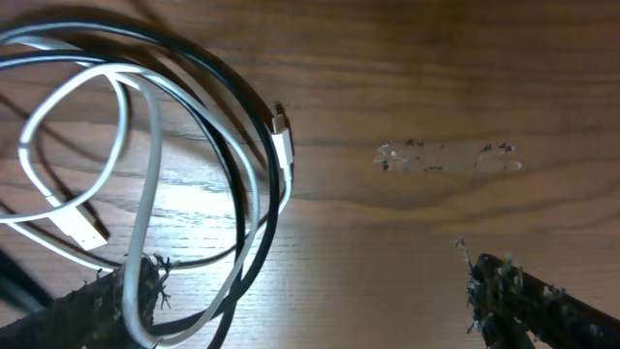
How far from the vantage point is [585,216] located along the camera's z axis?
0.616ft

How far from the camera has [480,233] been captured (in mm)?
185

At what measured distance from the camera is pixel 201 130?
0.474ft

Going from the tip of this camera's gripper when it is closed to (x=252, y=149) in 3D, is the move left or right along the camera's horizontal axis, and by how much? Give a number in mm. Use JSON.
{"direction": "left", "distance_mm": 26}

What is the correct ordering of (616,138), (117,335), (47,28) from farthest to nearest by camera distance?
(616,138) > (47,28) > (117,335)

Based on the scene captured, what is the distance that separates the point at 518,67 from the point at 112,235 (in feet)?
0.71

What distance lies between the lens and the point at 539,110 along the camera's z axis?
156 millimetres

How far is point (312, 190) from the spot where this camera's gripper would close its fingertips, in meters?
0.07

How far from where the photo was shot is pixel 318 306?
197 mm

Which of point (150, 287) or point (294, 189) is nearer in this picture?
point (150, 287)

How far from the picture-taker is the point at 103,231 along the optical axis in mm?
161

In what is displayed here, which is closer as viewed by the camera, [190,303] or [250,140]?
[250,140]

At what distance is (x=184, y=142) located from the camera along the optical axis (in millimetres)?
146

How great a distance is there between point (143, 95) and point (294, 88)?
0.214 feet

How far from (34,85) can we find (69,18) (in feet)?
0.11

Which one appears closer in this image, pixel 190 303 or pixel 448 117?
pixel 448 117

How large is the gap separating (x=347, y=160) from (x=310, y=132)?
2.4 cm

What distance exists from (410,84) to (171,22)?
10.6cm

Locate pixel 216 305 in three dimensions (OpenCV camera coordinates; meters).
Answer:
(-0.051, 0.075, 0.176)

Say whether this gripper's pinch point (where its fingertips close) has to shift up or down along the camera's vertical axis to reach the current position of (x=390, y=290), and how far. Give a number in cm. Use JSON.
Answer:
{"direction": "down", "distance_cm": 3.9}

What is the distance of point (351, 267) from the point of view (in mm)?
186

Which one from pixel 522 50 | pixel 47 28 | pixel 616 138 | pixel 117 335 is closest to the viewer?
pixel 117 335

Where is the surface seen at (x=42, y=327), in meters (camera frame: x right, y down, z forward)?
(-0.052, 0.030, 0.061)

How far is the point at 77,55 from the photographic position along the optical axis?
122 mm

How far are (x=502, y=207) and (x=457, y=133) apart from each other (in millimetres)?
58

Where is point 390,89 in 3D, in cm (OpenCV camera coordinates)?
(3.9, -3.8, 14.5)

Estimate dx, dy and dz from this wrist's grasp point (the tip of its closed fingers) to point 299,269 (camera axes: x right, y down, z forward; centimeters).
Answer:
(-0.4, 2.1, 8.8)
